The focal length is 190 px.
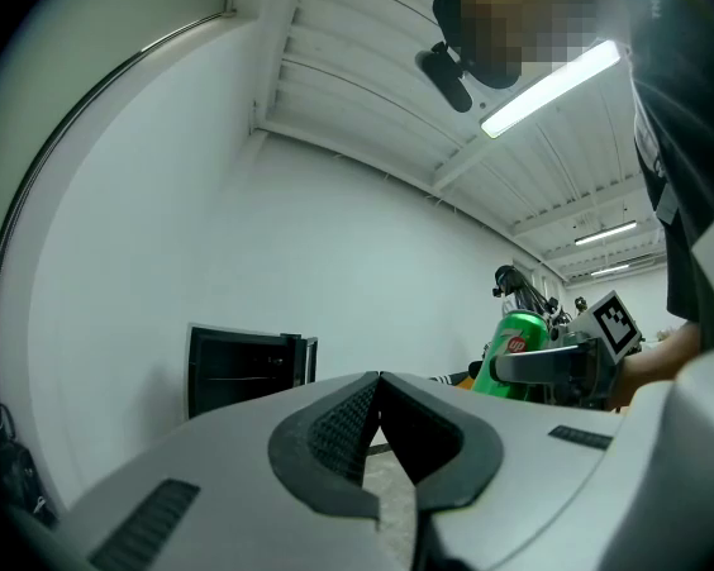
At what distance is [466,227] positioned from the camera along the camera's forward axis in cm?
239.9

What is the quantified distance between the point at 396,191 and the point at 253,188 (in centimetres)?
147.2

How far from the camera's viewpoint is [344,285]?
64.46 inches

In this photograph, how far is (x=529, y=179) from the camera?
167.1cm

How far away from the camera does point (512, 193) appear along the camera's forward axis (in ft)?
6.52

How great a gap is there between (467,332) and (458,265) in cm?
86.1

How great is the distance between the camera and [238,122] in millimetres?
1062

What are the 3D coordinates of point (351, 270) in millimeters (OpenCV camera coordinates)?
(-51, -133, 1677)

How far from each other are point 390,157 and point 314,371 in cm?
211.1

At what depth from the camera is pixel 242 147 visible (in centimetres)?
134.9

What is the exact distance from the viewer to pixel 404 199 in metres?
2.02

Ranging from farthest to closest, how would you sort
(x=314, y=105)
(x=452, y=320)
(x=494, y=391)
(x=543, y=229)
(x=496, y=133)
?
1. (x=543, y=229)
2. (x=452, y=320)
3. (x=314, y=105)
4. (x=496, y=133)
5. (x=494, y=391)

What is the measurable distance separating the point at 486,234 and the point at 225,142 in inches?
134.58

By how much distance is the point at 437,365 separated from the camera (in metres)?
1.90

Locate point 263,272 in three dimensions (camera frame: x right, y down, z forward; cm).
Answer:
(-71.0, -9.1, 139.9)

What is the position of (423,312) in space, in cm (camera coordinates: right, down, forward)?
(68.9, 28.4, 191.5)

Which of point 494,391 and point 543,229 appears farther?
point 543,229

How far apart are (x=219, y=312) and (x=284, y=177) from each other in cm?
123.5

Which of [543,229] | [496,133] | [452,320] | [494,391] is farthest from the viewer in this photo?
[543,229]

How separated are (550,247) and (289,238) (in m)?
5.15

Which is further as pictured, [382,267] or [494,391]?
[382,267]

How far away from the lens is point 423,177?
195.2cm

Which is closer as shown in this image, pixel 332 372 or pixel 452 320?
pixel 332 372
